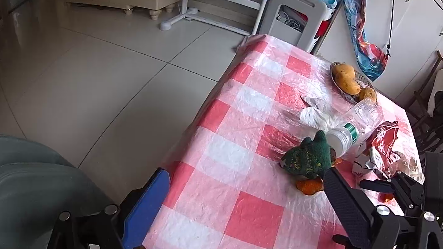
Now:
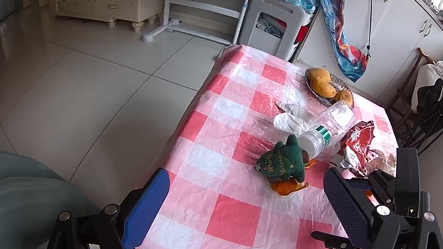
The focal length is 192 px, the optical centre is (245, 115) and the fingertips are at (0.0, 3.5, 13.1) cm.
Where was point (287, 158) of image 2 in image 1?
[314, 155]
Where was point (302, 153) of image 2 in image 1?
[330, 151]
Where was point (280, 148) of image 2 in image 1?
[307, 145]
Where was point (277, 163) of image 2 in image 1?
[304, 160]
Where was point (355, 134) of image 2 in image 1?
[381, 134]
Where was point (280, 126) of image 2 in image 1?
[307, 120]
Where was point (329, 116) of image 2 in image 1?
[356, 114]
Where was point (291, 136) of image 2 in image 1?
[320, 132]
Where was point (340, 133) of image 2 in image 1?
[366, 132]
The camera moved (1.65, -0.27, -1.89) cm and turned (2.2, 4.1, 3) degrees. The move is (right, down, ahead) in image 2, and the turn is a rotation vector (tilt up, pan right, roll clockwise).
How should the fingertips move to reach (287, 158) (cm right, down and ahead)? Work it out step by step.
Match in image 1: (314, 155)
Lens distortion: too large to triangulate
Depth by eye ≈ 24.0 cm
Right of the camera ≈ 5.4 cm
Down from the camera ≈ 5.5 cm
From the fingertips = (right, down, depth) − fingertips = (5.4, 5.5, 24.0) − (0.0, 3.5, 13.1) = (5.4, 2.0, 10.9) cm
If I closed now, would that point be between the fingertips? no
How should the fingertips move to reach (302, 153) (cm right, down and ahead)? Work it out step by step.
Match in image 1: (330, 151)
Lens distortion: too large to triangulate
Depth by eye ≈ 24.7 cm
Right of the camera ≈ 7.7 cm
Down from the camera ≈ 5.1 cm
From the fingertips = (right, down, depth) − fingertips = (7.7, 5.1, 24.7) − (0.0, 3.5, 13.1) = (7.7, 1.6, 11.6) cm
If I closed now, would that point be between the fingertips? no
